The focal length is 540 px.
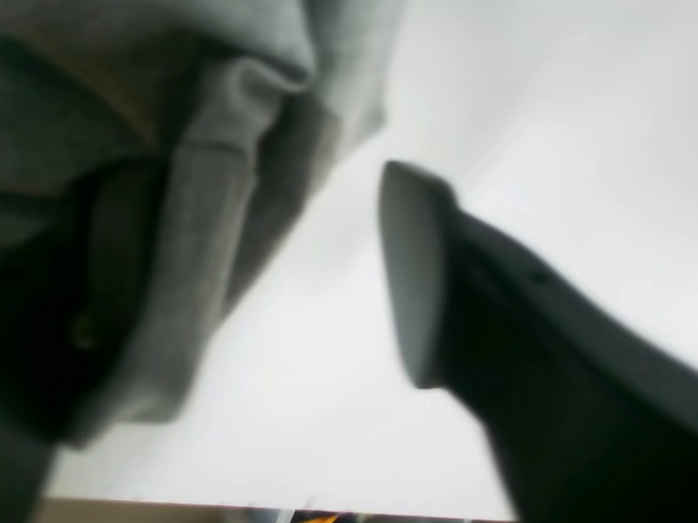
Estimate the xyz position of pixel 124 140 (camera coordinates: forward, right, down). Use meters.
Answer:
(0.104, -0.046, -0.025)

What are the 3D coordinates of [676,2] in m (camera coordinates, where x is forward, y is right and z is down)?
(0.166, 0.095, -0.076)

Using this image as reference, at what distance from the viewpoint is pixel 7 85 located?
0.093 metres

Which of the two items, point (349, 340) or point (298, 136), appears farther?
point (349, 340)

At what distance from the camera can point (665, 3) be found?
0.164m

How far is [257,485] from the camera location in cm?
20.3

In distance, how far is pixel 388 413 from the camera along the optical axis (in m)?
0.212

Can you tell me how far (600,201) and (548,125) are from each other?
4.4 cm

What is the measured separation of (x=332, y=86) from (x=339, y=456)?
151mm

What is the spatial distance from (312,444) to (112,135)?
0.141 m

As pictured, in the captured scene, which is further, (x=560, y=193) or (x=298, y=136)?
(x=560, y=193)

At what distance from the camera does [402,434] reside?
221 millimetres

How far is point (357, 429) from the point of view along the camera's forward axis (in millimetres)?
209

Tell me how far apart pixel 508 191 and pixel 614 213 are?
0.052 metres

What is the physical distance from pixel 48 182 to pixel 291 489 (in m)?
0.157

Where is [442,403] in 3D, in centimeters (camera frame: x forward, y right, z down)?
(22.1, 3.5, 5.5)

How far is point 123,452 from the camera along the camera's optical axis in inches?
6.62

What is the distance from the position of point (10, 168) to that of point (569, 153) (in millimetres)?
161

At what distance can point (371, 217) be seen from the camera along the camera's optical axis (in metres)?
0.162

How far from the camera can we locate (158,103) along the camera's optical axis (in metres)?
0.102

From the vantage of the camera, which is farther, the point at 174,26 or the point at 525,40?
the point at 525,40
